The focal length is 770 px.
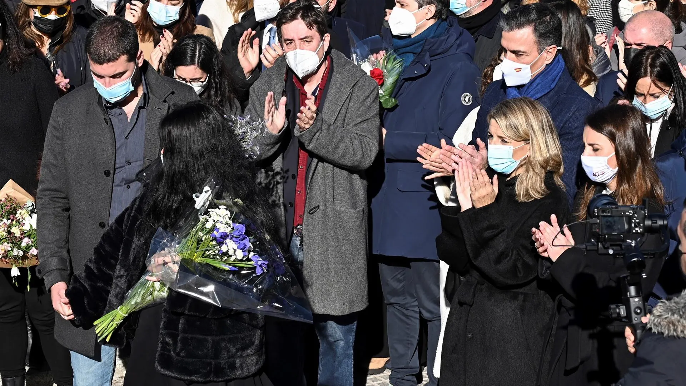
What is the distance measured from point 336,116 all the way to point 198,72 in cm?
113

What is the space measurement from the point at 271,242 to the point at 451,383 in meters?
1.29

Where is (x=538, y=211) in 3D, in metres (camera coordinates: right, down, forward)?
(1.02, 0.09, 4.05)

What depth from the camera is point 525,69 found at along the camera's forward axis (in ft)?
15.9

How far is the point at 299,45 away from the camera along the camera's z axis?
16.4ft

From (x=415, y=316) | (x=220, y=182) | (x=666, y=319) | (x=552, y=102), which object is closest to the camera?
(x=666, y=319)

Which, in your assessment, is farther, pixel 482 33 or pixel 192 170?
pixel 482 33

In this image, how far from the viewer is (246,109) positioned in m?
5.24

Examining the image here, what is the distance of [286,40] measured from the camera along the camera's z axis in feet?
16.6

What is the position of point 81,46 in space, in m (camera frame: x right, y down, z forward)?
(-2.19, -1.23, 6.49)

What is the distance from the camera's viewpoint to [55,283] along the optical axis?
4586 millimetres

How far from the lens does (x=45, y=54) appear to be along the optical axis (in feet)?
21.2

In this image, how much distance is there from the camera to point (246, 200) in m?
3.86

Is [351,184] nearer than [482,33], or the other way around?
[351,184]

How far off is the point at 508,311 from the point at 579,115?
134 centimetres

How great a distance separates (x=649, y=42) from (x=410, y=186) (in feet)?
6.91

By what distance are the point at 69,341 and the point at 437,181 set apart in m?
2.50

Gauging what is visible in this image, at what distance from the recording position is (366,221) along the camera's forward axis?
5090 mm

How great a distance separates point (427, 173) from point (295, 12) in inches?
56.0

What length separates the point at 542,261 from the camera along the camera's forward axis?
13.2 feet

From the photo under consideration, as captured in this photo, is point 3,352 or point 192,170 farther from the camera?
point 3,352

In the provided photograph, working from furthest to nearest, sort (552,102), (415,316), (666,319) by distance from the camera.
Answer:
(415,316), (552,102), (666,319)

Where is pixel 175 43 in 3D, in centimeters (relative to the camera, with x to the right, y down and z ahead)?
(-137, -123, 633)
